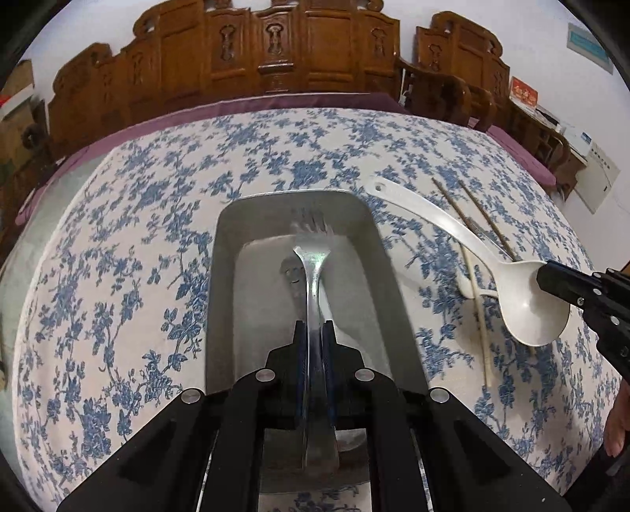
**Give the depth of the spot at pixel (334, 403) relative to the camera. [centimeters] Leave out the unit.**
6.9

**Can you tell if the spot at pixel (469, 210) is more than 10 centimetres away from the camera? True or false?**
True

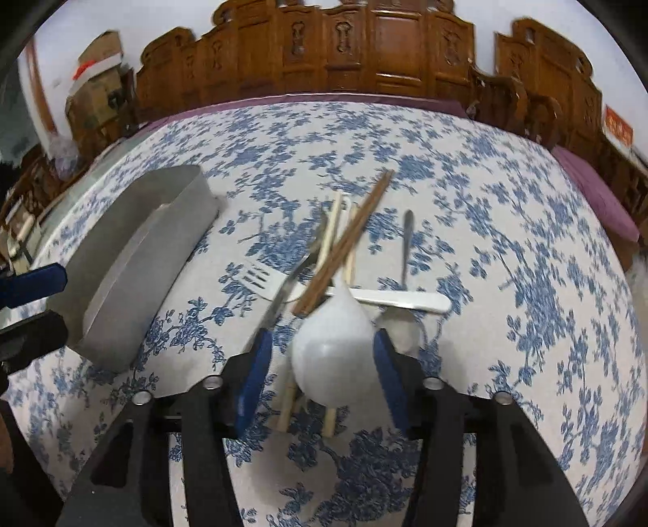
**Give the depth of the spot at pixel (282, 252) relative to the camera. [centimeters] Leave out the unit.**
20.4

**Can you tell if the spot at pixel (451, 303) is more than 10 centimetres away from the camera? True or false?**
True

